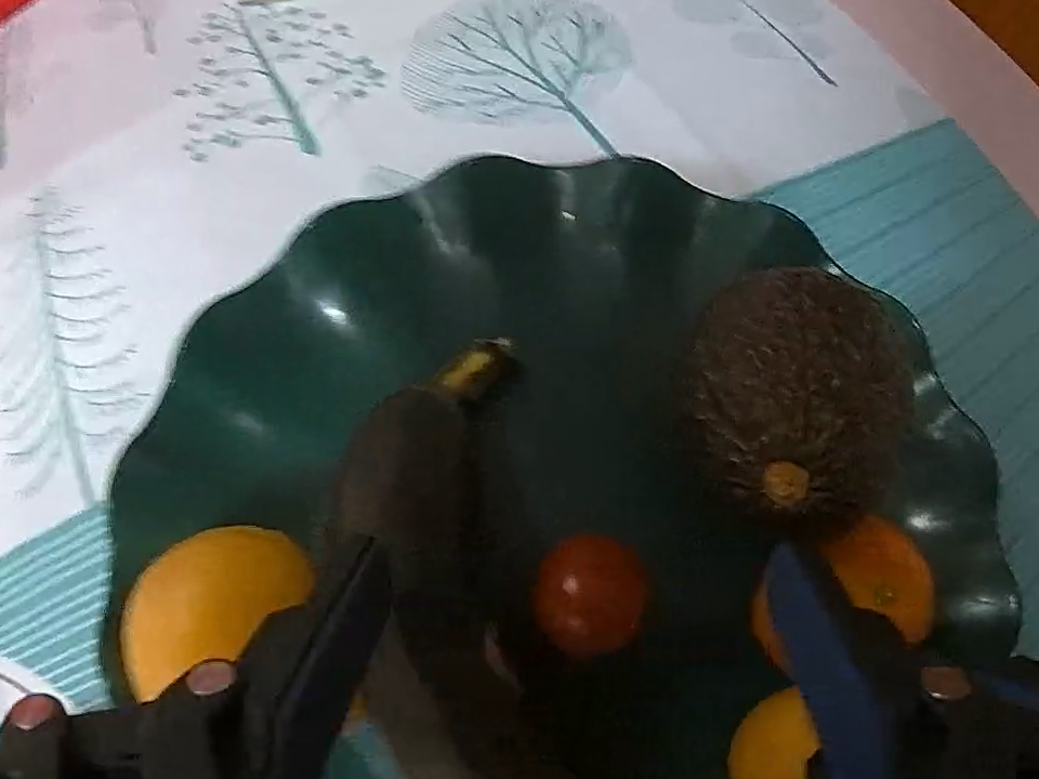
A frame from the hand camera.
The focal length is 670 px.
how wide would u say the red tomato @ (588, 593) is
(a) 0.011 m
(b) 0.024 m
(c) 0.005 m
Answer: (b) 0.024 m
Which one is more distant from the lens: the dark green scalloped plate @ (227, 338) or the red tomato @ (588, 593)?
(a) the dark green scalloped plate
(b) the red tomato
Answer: (a) the dark green scalloped plate
